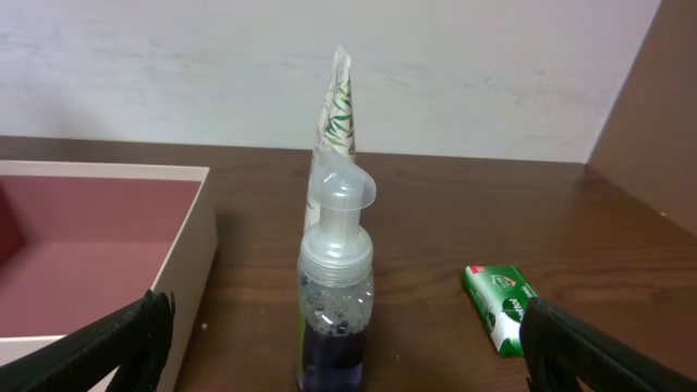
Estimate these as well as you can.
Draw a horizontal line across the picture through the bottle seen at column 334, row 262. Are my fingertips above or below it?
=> The fingertips appear below the bottle seen at column 334, row 262 in the picture.
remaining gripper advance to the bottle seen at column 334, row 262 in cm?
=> That'd be 8.1 cm.
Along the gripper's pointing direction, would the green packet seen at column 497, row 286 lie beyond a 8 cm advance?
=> Yep.
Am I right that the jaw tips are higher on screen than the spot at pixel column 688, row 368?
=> Yep.
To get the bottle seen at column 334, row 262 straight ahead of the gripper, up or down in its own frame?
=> To aim directly at the bottle seen at column 334, row 262, the end effector must shift, in its own frame, down.
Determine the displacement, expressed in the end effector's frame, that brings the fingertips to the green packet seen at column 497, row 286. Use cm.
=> Go 13.7 cm to the right, 13.9 cm down and 18.6 cm forward.
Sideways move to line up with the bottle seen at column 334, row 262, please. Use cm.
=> My estimate is 0.6 cm to the left.
